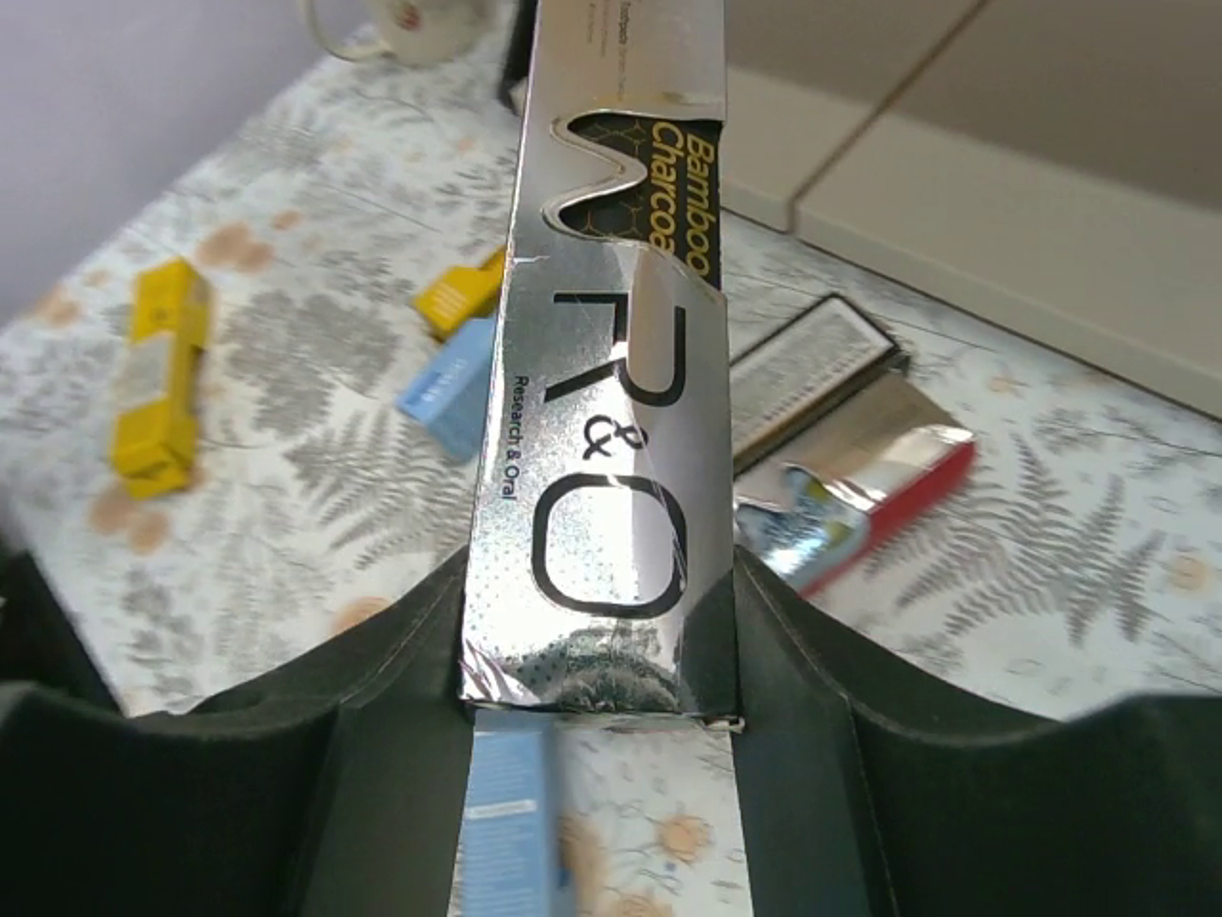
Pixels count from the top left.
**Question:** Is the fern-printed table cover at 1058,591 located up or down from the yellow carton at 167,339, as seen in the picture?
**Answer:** down

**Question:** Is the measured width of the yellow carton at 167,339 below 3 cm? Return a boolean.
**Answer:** false

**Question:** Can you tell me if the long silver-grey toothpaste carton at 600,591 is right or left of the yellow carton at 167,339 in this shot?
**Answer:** right

